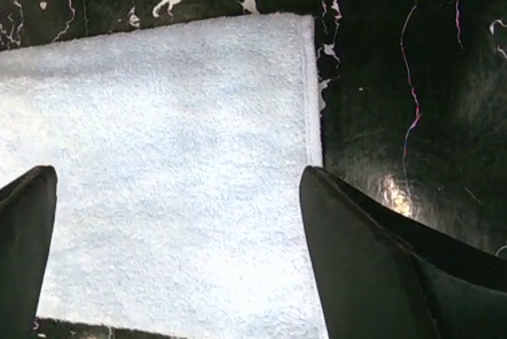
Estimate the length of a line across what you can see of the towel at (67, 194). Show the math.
True size ≈ 17.3 cm
Opposite edges: (61, 43), (73, 322)
Apparent size = √((73 − 61)² + (322 − 43)²) = 279 px
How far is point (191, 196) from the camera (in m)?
0.29
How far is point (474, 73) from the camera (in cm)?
23.2
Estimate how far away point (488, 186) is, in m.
0.24
